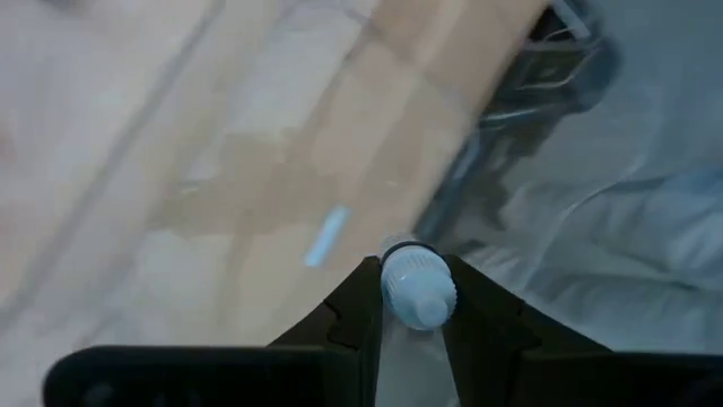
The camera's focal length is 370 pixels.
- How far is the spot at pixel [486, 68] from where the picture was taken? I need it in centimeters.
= 24.4
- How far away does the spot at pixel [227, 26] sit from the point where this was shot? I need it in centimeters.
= 19.2
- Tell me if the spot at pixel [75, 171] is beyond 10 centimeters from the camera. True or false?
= true
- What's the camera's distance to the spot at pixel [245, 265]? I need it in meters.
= 0.212
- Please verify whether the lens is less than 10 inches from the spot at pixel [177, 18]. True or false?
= true
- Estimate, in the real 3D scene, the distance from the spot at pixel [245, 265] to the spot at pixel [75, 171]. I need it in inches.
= 3.8
